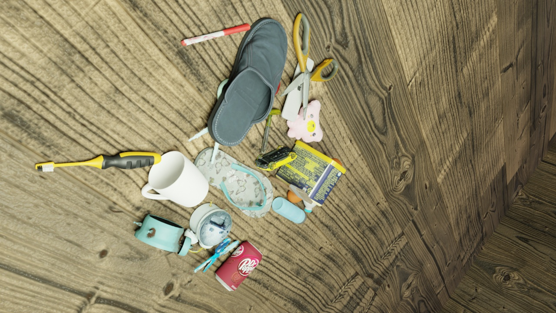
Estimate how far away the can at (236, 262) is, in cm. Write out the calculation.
Edges: (255, 247), (221, 284)
True size across the view ≈ 12.1 cm
Size in the image = √((255 - 221)² + (284 - 247)²) = 50 px
Focal length ≈ 400 px
Depth = focal length × true size / size in the image = 400 × 12.1 / 50 = 96.8 cm
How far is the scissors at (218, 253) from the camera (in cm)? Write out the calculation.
Edges: (195, 272), (233, 241)
True size across the view ≈ 11.0 cm
Size in the image = √((233 - 195)² + (272 - 241)²) = 49 px
Depth = focal length × true size / size in the image = 400 × 11.0 / 49 = 89.8 cm
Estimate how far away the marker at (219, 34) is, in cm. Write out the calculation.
Edges: (181, 43), (250, 26)
True size across the view ≈ 12.9 cm
Size in the image = √((250 - 181)² + (43 - 26)²) = 71 px
Depth = focal length × true size / size in the image = 400 × 12.9 / 71 = 72.7 cm
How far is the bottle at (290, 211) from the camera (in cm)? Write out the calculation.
Edges: (272, 201), (305, 219)
True size across the view ≈ 9.7 cm
Size in the image = √((305 - 272)² + (219 - 201)²) = 38 px
Depth = focal length × true size / size in the image = 400 × 9.7 / 38 = 102.1 cm
